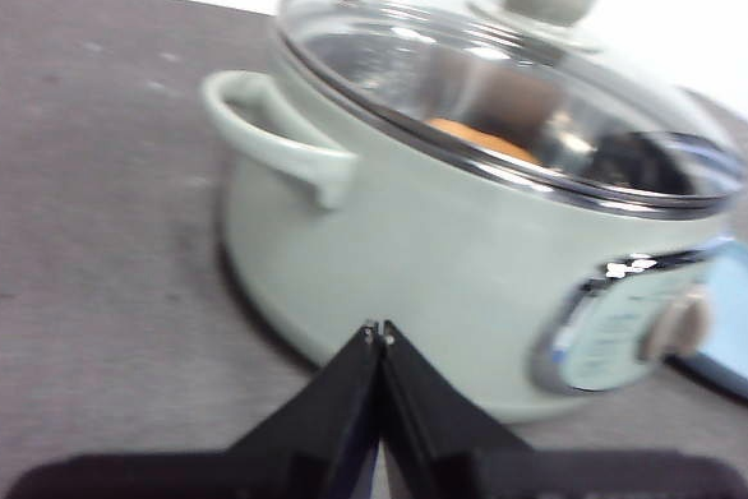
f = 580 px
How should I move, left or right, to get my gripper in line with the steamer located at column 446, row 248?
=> I'd say right.
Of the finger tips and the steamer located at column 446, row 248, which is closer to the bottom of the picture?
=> The finger tips are closer to the bottom edge than the steamer located at column 446, row 248.
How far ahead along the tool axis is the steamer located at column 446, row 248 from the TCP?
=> Close to 8.3 centimeters.
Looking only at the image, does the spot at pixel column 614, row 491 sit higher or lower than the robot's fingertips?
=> In the image, the spot at pixel column 614, row 491 appears lower than the robot's fingertips.
